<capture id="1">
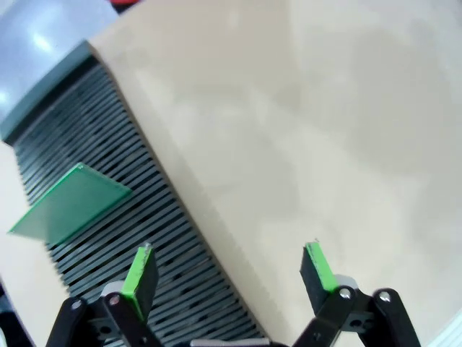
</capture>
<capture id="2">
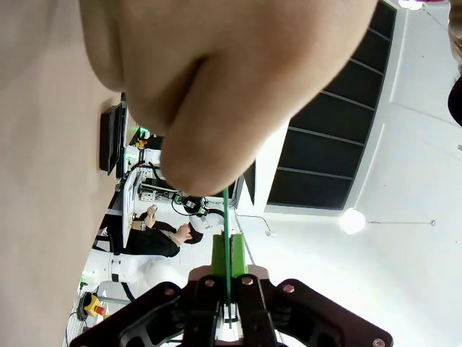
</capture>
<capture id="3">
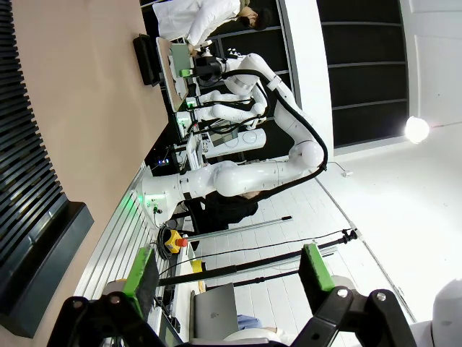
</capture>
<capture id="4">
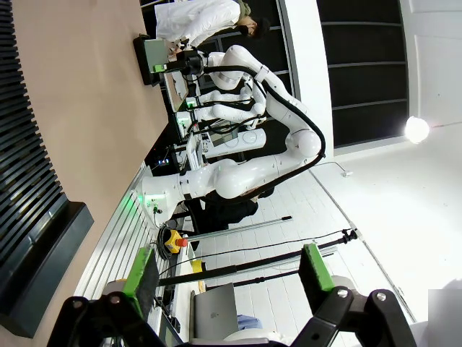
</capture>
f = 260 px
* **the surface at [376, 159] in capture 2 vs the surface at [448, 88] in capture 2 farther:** the surface at [376, 159] in capture 2
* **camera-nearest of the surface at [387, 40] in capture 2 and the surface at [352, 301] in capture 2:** the surface at [352, 301] in capture 2
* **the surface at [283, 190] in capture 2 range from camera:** 567.2 cm
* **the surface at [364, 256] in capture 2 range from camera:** 475.8 cm
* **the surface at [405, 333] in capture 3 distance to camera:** 7.5 cm
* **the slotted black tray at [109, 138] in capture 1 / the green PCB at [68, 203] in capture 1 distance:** 8.6 cm
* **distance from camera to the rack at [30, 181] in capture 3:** 21.4 cm
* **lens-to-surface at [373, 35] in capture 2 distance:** 437.7 cm
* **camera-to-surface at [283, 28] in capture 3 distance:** 423.7 cm
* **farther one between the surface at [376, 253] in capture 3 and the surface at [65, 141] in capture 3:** the surface at [376, 253] in capture 3
